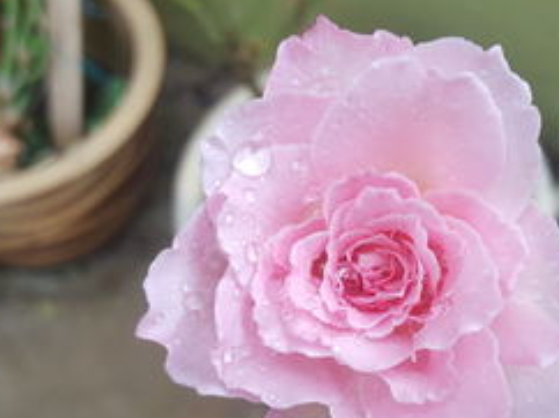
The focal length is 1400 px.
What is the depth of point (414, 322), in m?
0.27
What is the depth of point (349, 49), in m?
0.28
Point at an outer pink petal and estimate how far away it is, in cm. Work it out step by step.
Position in the image: (414, 130)
Opposite edges: (319, 123), (504, 137)
Apparent size = √((504 - 319)² + (137 - 123)²) = 186 px
Physical size ≈ 3.6 cm
Distance = focal length × physical size / apparent size = 1400 × 3.6 / 186 = 27.1 cm
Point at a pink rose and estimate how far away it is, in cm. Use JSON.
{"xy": [384, 278], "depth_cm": 27.2}
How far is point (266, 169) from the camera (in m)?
0.27
